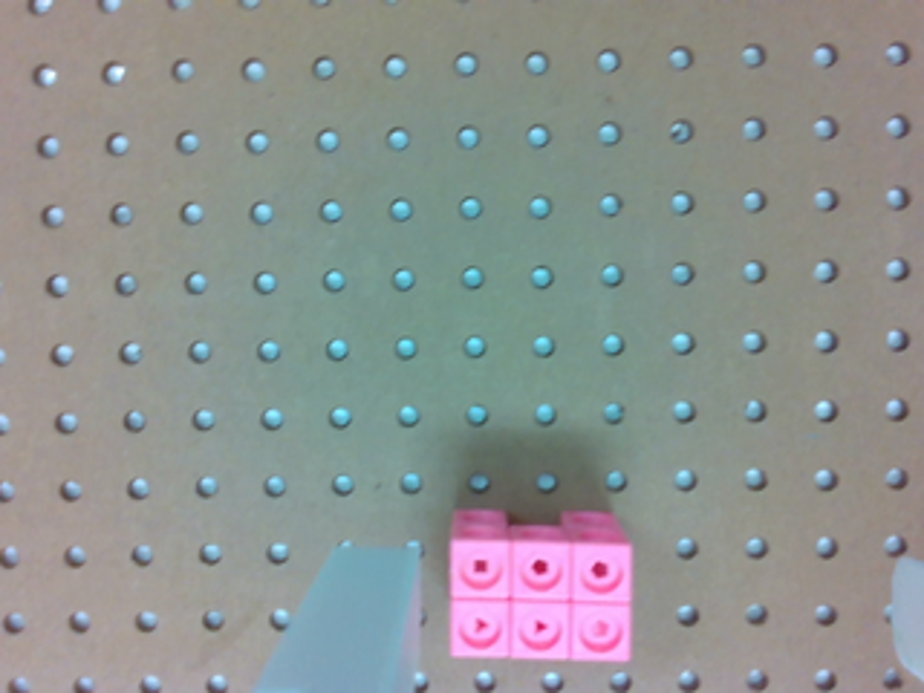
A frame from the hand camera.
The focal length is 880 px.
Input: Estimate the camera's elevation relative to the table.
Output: 32.1 centimeters
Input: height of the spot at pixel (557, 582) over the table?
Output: 4.0 centimeters
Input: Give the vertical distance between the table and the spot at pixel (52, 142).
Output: 0.0 centimeters
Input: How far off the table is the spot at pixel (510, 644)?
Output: 4.0 centimeters
